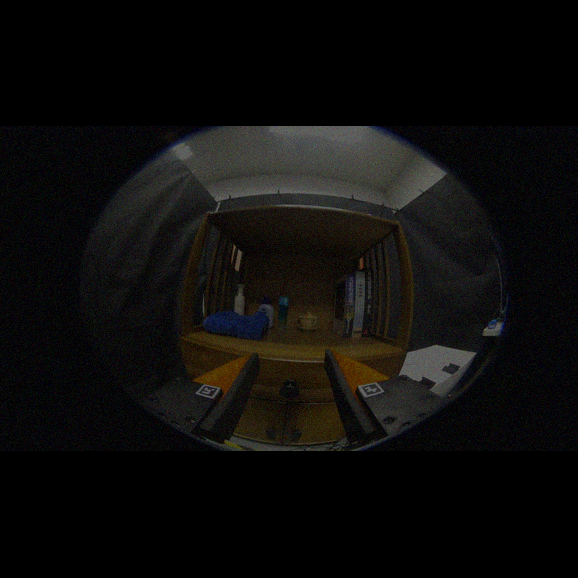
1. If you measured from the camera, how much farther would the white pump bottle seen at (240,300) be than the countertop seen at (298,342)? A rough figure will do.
Roughly 210 mm
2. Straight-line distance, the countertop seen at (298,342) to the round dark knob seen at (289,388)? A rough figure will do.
Roughly 176 mm
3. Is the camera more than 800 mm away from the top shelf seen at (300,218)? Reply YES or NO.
NO
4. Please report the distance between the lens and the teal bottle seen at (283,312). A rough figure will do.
Roughly 609 mm
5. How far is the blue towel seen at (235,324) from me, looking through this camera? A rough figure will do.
Roughly 379 mm
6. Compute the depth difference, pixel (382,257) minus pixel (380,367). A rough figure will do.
Roughly 193 mm
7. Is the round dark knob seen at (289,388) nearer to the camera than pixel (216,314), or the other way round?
The round dark knob seen at (289,388)
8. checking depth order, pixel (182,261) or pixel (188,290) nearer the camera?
Pixel (188,290)
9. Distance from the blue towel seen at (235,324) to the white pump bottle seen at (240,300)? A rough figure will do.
Roughly 248 mm
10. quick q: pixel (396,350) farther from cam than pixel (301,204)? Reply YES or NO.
NO
